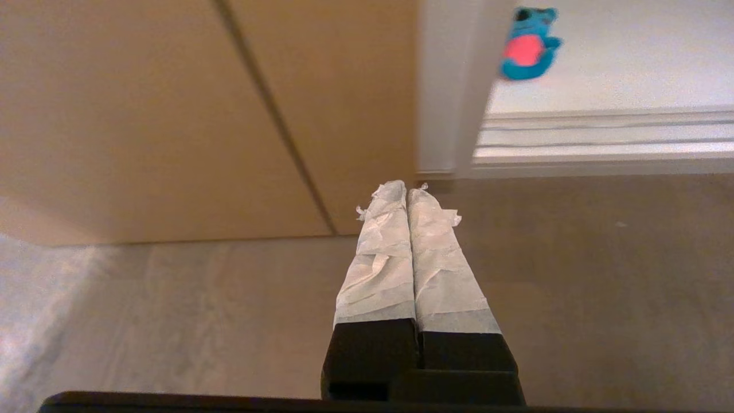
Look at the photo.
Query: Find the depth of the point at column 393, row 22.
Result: Approx. 0.306 meters.
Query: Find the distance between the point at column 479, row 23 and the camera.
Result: Approx. 0.443 meters.
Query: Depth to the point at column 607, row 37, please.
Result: Approx. 0.805 meters.
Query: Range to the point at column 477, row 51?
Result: Approx. 0.481 meters.
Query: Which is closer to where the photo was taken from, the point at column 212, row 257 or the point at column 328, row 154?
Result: The point at column 328, row 154.
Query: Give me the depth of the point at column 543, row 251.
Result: Approx. 0.708 meters.
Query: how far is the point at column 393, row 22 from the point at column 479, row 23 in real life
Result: Approx. 0.190 meters.
